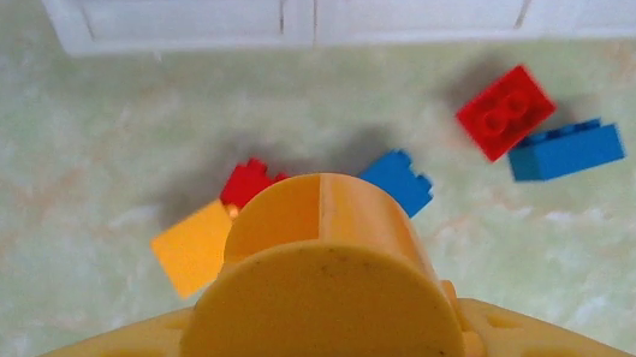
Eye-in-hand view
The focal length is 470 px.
width of the long red lego at (498,118) ... 1.3in
